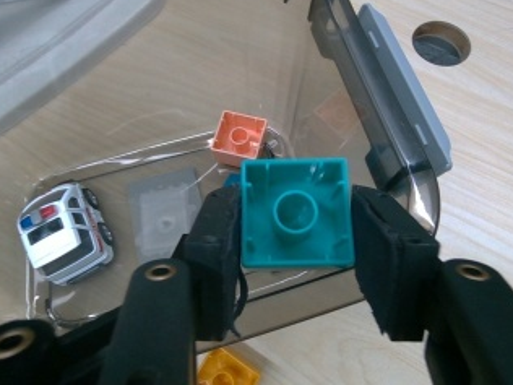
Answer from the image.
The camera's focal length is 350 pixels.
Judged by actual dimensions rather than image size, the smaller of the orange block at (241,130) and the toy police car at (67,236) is the orange block.
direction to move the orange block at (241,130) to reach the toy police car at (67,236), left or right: left
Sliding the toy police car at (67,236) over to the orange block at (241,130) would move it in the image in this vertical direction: up.
